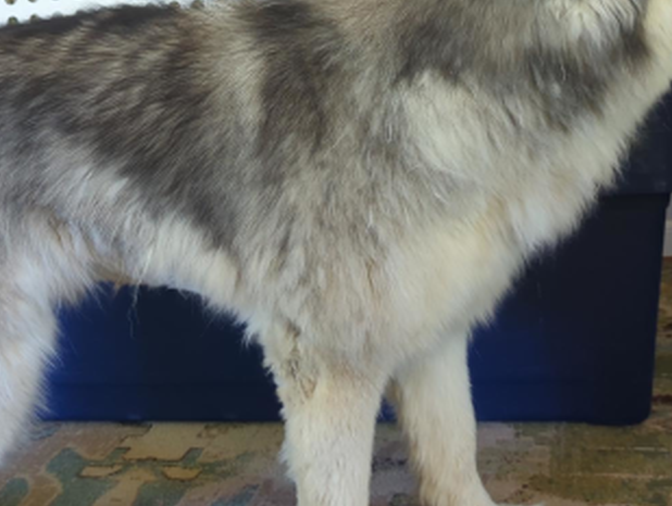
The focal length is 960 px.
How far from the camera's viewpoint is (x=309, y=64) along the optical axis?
125 cm

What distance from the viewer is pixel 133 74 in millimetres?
1309

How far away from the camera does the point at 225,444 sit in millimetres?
2049

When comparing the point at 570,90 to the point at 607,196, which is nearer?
the point at 570,90

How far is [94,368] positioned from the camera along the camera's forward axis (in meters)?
2.16

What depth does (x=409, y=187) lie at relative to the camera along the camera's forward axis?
1.22 meters

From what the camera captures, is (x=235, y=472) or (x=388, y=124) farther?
(x=235, y=472)

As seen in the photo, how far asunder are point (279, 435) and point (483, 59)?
1.12 meters

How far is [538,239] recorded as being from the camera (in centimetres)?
133

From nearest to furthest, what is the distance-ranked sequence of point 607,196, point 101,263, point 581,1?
point 581,1
point 101,263
point 607,196

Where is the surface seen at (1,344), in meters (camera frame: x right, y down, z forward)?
(-0.47, 0.13, 1.34)

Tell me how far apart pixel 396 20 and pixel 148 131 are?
1.19 feet

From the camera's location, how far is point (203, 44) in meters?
1.33

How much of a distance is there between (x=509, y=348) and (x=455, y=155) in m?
0.86

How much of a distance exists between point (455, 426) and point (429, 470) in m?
0.08

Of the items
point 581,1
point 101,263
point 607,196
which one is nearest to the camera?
point 581,1

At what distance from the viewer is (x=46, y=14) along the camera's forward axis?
6.33 ft

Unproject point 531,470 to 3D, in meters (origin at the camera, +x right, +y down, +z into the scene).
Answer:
(0.36, 0.40, 1.84)

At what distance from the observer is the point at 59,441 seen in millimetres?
2132

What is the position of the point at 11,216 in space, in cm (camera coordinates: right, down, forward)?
(-45, -5, 132)

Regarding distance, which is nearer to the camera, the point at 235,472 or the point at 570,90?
the point at 570,90

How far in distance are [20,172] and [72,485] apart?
84 cm

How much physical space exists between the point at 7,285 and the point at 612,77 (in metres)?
0.86
